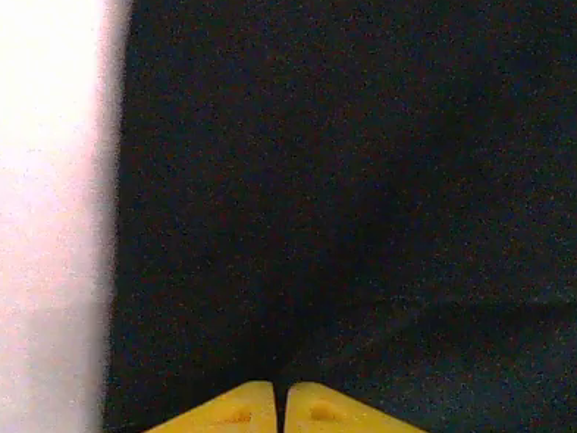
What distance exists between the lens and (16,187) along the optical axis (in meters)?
0.108

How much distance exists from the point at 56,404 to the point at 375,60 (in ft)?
0.299

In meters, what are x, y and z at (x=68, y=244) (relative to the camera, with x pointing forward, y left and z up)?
(0.110, 0.043, -0.005)

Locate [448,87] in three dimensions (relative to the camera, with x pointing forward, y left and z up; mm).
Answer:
(114, -32, 26)

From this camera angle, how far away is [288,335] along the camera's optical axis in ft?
0.374

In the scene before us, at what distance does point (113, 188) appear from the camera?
0.109m

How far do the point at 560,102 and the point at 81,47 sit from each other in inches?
3.85

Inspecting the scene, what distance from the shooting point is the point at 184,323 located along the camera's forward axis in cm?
11.0

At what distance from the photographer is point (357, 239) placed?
0.115m

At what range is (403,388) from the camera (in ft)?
0.382

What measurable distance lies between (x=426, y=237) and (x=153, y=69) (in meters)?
0.064

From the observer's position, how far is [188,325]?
0.361 ft

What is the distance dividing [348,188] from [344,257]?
0.045ft

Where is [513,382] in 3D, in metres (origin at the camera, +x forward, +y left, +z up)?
(0.121, -0.047, -0.034)

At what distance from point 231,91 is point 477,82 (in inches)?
1.95

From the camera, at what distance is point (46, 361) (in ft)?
0.363

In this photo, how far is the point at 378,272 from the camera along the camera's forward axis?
11.8 cm

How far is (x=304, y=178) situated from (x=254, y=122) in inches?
0.56
